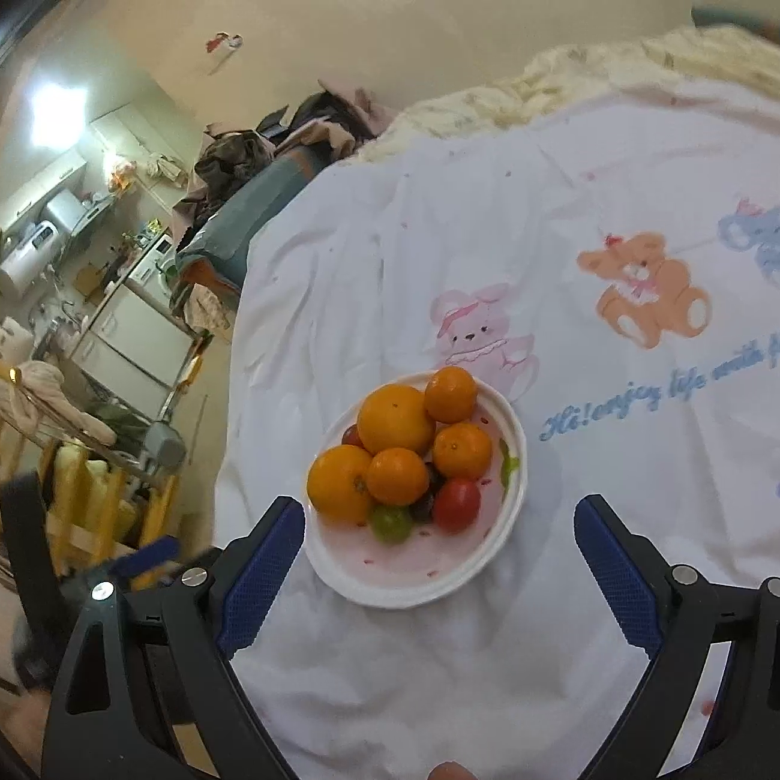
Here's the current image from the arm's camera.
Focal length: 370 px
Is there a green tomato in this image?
Yes.
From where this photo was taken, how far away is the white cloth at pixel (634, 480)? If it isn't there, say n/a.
Its depth is about 206 millimeters.
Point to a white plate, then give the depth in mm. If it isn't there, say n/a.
(394, 585), 235 millimeters
